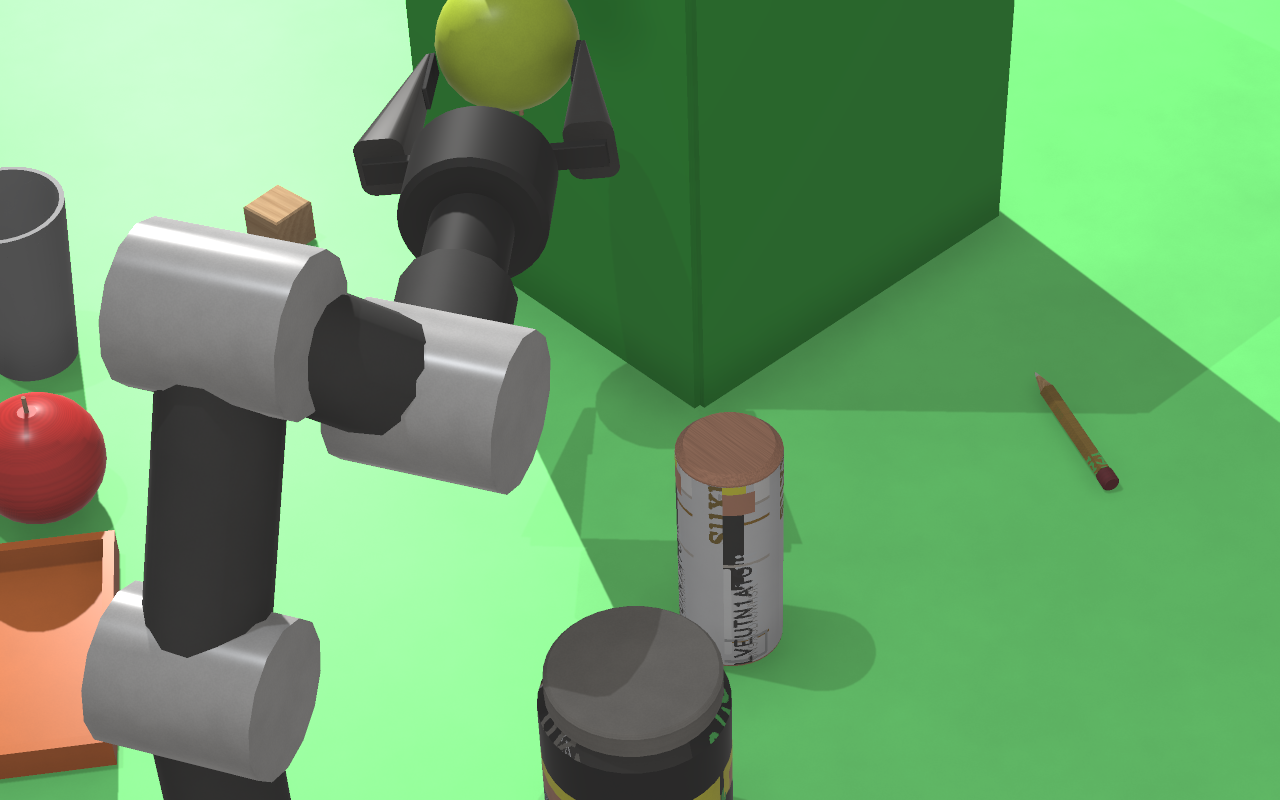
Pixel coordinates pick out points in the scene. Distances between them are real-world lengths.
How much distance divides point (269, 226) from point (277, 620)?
0.532 metres

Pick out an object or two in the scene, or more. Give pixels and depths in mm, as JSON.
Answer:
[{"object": "can", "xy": [731, 532], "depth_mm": 1282}, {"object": "block", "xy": [281, 216], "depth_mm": 1598}]

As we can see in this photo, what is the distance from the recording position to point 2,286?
1.479 meters

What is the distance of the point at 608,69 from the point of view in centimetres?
140.0

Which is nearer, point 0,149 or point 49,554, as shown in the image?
point 49,554

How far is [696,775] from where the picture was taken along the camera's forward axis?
1165 mm

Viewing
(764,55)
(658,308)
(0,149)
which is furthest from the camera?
(0,149)

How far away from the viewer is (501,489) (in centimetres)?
111.4

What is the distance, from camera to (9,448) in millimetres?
1401

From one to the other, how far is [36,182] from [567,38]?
0.361 m

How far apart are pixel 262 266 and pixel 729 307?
1.528 ft

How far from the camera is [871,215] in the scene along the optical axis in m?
1.525

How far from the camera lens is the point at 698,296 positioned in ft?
4.753

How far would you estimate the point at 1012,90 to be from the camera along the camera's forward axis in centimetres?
172.4

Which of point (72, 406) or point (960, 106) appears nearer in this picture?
point (72, 406)

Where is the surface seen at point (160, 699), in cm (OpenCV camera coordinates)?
(-19.9, 12.4, 109.7)

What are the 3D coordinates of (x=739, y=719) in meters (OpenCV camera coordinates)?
(0.050, 0.160, 1.323)

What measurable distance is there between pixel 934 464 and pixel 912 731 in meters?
0.196
